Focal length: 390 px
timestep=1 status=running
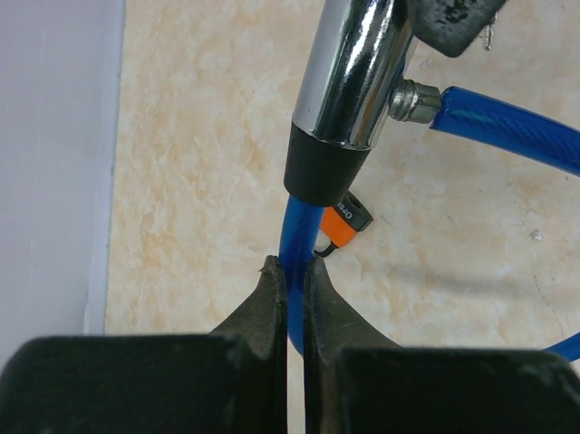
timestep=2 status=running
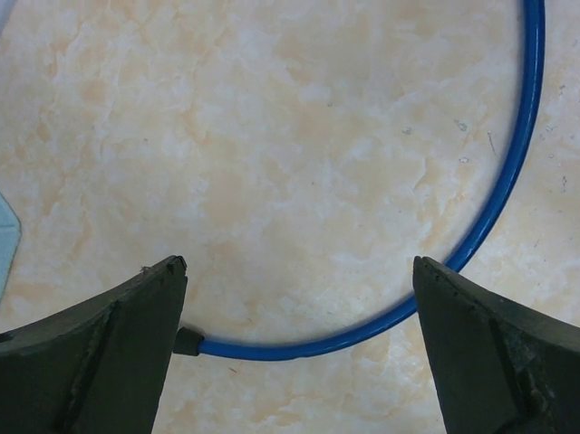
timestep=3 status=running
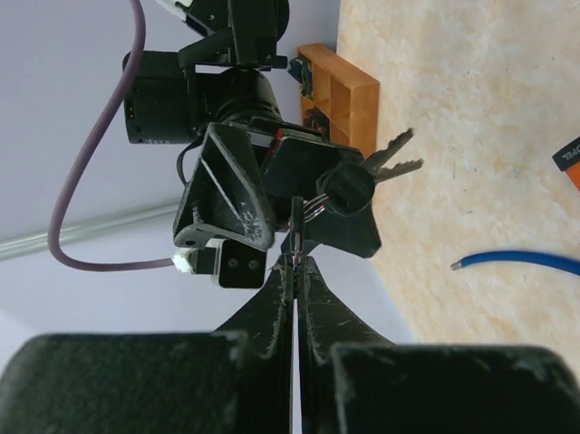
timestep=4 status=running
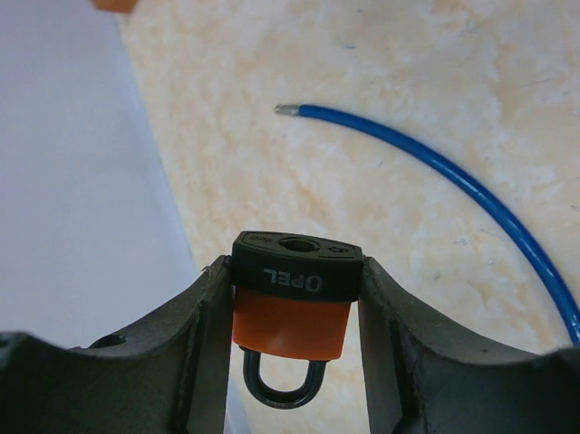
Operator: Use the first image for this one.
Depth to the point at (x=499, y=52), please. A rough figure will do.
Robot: Roughly 12 inches
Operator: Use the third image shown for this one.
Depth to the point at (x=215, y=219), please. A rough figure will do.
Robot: Roughly 9 inches
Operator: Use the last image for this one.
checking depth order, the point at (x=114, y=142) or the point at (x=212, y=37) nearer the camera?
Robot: The point at (x=212, y=37)
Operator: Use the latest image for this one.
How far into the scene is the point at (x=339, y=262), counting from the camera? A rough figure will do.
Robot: Roughly 5 inches
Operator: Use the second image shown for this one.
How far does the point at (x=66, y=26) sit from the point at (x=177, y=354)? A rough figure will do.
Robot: Roughly 13 inches
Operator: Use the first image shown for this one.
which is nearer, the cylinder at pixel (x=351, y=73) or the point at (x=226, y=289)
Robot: The cylinder at pixel (x=351, y=73)
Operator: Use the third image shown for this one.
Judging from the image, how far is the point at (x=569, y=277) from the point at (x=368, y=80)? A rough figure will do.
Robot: Roughly 16 inches
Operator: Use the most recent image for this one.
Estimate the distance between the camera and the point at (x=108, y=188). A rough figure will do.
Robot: Roughly 21 inches
